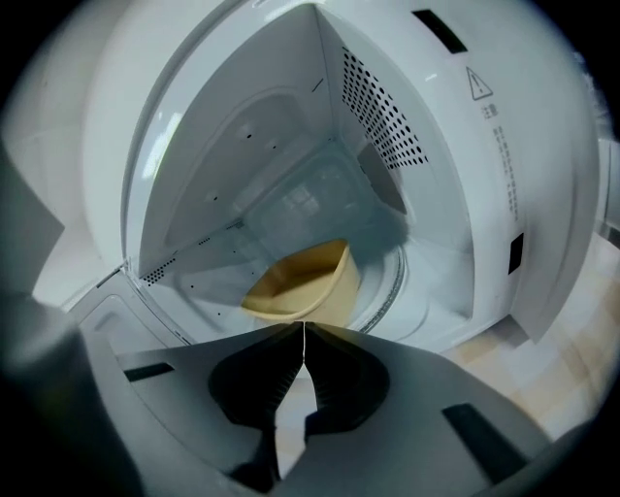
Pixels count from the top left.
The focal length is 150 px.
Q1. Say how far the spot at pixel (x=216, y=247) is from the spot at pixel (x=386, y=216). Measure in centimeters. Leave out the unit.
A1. 31.8

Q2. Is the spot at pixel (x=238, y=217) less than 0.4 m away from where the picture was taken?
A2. yes

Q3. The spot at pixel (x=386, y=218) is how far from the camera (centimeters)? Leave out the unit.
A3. 22.3

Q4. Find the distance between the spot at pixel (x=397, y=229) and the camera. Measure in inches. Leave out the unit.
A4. 7.4

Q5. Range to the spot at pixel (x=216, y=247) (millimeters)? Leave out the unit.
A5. 267

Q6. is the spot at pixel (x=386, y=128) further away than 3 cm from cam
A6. yes

